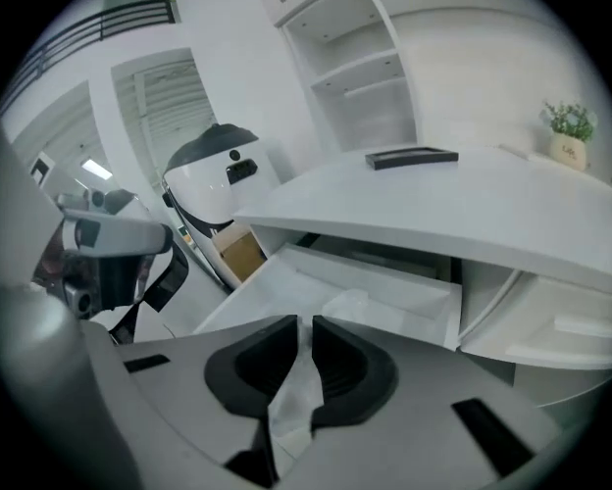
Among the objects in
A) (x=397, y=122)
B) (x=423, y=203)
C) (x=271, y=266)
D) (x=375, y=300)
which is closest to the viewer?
(x=423, y=203)

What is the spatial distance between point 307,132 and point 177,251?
866 mm

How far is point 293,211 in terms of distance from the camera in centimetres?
17.1

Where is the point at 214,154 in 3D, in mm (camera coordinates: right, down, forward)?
(-388, -381, 507)

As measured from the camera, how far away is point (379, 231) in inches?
3.85

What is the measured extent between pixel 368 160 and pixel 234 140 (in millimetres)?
627

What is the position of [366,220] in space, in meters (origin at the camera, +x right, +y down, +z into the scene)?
(0.046, -0.019, 0.107)

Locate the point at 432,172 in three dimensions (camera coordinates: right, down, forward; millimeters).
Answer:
(165, -94, 146)

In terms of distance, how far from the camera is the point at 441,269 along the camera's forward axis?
0.794ft

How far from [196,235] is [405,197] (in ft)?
2.79

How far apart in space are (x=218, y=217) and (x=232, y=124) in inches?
17.86

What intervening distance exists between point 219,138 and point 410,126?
770mm

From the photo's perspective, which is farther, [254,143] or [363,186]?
[254,143]

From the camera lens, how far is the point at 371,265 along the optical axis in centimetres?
21.1

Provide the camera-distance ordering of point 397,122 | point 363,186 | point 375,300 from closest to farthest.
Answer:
1. point 363,186
2. point 375,300
3. point 397,122

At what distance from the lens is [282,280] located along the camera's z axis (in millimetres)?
353

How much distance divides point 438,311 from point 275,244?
34.4cm

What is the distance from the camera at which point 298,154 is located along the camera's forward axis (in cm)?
77.2

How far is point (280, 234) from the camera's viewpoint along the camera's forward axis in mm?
362

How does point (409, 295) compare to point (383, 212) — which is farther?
point (409, 295)

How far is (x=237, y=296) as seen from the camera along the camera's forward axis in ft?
0.90

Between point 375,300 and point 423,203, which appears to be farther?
point 375,300

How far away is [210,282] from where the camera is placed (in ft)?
2.19
